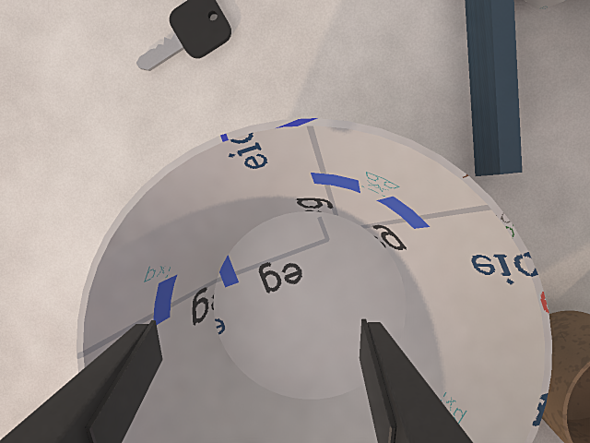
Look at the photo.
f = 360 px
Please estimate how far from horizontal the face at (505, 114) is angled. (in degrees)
0°
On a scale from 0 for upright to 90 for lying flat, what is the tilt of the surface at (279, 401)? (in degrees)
29°
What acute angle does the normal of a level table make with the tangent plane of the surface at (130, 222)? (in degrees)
28°
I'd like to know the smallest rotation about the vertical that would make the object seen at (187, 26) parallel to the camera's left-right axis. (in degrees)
30°
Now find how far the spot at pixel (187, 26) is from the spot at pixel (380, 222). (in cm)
11.7 centimetres
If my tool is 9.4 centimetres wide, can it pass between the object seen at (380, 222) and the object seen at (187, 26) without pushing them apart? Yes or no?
no
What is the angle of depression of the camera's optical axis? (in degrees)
84°
